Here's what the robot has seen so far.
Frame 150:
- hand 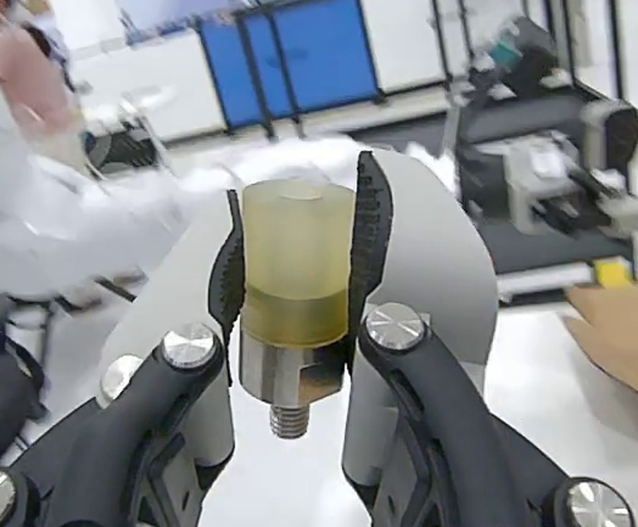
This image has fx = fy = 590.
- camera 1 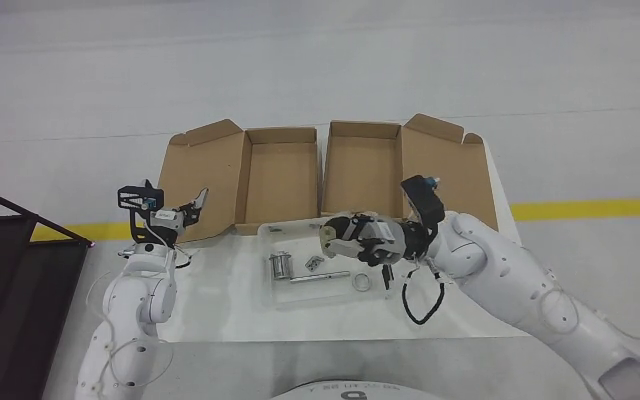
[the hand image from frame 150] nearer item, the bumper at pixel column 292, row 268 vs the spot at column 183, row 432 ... spot at column 183, row 432
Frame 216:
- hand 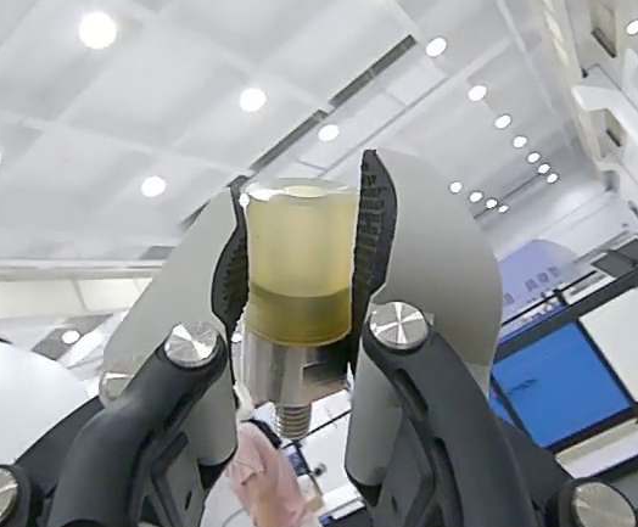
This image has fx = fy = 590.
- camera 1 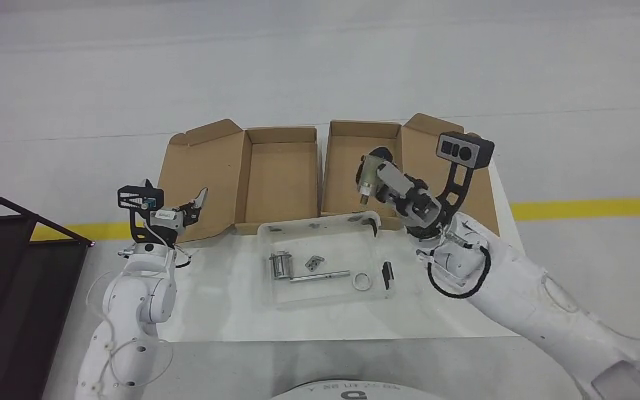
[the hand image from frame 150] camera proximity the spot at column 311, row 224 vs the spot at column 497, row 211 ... spot at column 311, row 224
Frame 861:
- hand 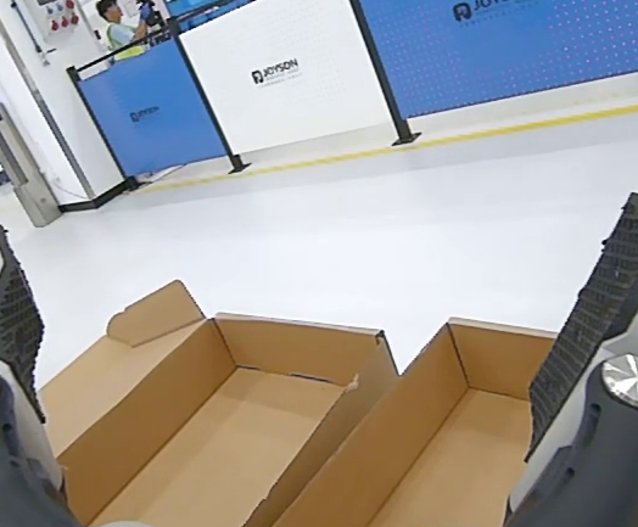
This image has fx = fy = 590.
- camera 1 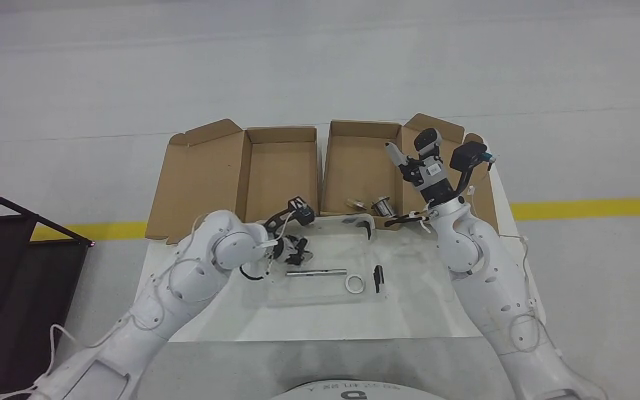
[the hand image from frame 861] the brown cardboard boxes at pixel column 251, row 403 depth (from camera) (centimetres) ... 58
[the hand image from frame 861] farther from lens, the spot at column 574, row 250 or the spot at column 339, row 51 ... spot at column 339, row 51
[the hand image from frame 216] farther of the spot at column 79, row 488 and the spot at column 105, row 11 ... spot at column 105, row 11
